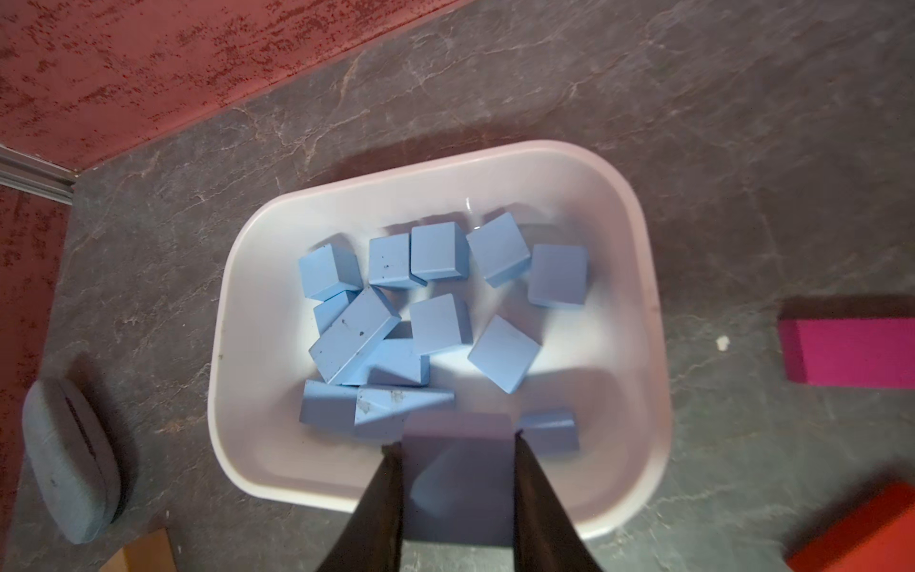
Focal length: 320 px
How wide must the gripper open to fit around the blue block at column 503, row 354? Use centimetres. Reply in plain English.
That'd be about 3.0 cm.
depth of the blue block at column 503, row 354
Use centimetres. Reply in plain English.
I'd say 17.7 cm.
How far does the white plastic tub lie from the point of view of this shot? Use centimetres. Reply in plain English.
18.5 cm, roughly.
